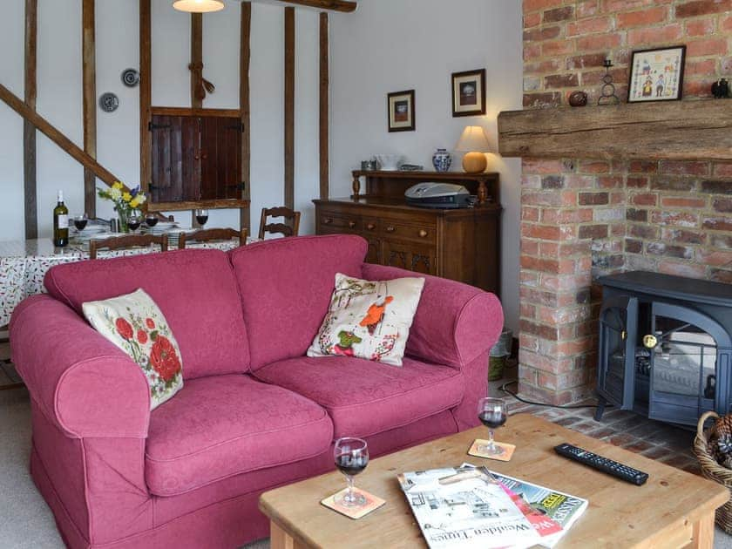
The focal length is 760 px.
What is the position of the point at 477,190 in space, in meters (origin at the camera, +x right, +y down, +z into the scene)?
(0.75, -0.56, 5.09)

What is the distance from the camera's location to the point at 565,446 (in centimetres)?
230

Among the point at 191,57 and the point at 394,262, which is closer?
the point at 394,262

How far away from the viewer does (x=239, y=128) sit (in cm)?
658

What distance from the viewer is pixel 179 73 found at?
6250mm

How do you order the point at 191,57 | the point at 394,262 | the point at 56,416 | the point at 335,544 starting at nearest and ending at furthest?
the point at 335,544
the point at 56,416
the point at 394,262
the point at 191,57

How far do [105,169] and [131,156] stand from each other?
0.80 ft

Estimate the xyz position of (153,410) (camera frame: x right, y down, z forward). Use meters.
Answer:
(-0.72, 0.46, 2.58)

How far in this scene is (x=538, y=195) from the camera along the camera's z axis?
12.9 feet

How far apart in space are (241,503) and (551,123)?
2293 millimetres

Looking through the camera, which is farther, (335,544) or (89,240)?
(89,240)

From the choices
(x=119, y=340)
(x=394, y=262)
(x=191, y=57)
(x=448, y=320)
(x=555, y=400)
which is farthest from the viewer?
(x=191, y=57)

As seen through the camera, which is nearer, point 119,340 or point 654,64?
point 119,340

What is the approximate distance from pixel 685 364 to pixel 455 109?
270cm

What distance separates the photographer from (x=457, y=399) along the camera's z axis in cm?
307

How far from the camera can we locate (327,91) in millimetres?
6859

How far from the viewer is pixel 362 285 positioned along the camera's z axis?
340 cm

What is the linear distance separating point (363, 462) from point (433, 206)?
3.17 m

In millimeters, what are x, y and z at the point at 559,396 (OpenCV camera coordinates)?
(1003, 636, 3955)

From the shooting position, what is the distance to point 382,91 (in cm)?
614

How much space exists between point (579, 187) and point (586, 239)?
27 centimetres

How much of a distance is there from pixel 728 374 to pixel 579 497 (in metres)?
1.49

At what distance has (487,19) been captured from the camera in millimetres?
5016
